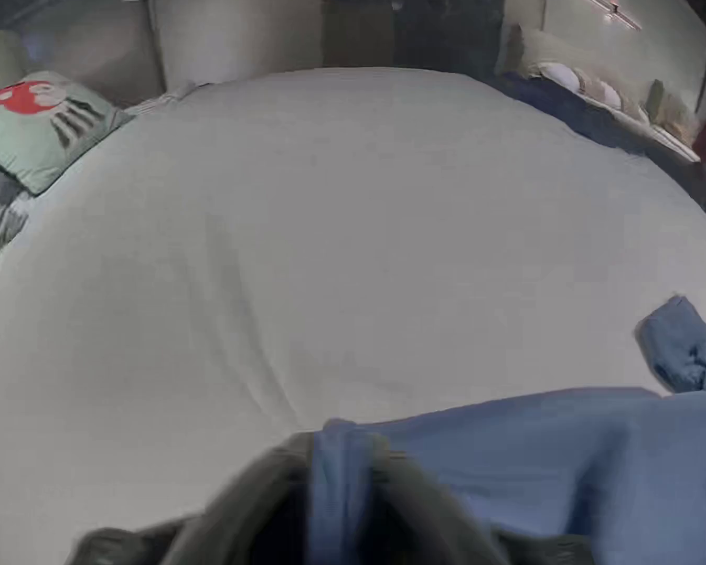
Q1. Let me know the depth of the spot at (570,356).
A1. 13.0 centimeters.

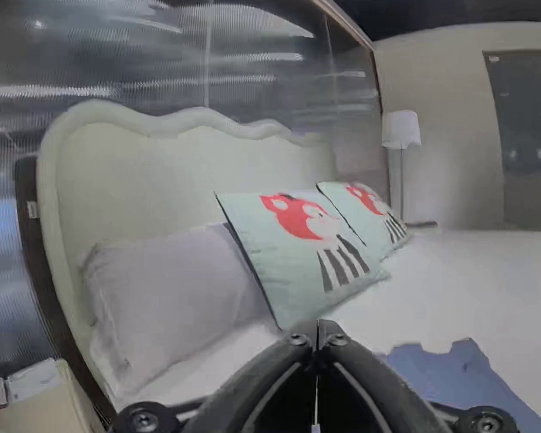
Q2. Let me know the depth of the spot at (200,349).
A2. 44.7 centimeters.

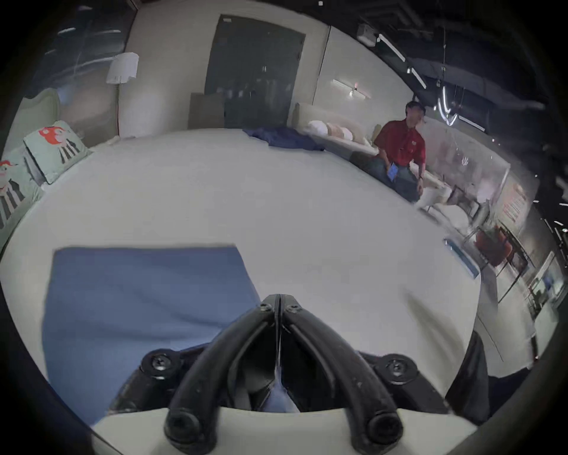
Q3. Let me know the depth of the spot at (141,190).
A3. 24.6 centimeters.

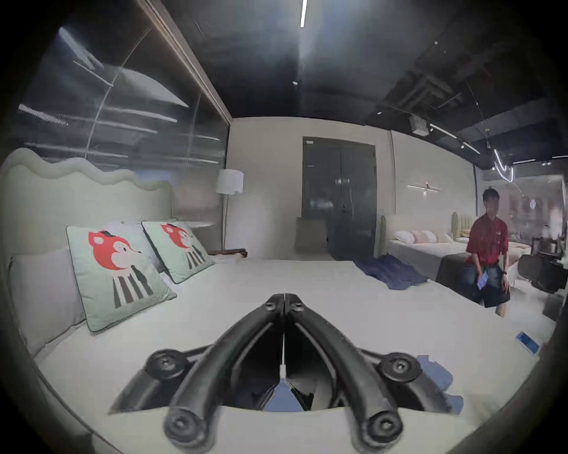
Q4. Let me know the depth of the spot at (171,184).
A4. 136.9 centimeters.

